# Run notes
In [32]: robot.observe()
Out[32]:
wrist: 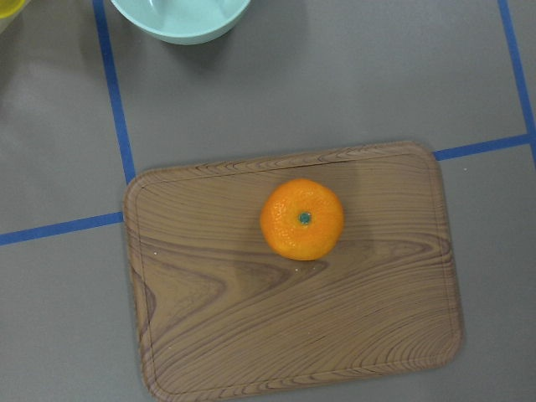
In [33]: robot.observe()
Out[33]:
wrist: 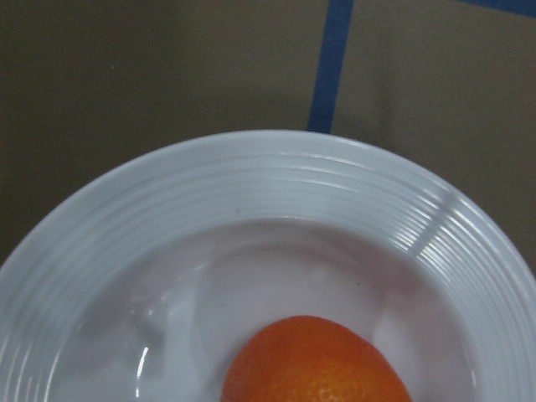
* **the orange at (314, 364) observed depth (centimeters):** 12.4
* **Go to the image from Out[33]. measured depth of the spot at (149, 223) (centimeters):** 12.6
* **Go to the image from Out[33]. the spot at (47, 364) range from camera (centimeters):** 12.9
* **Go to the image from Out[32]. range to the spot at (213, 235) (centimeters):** 35.7
